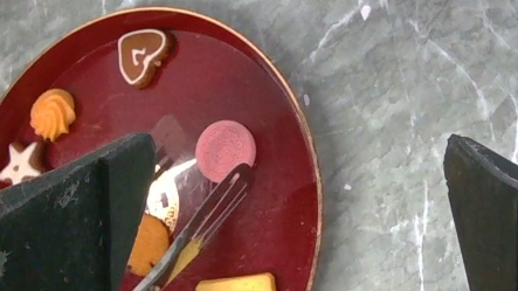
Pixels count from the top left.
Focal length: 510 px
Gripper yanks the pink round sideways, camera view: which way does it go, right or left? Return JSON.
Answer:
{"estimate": "right"}
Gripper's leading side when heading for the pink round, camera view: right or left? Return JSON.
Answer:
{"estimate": "left"}
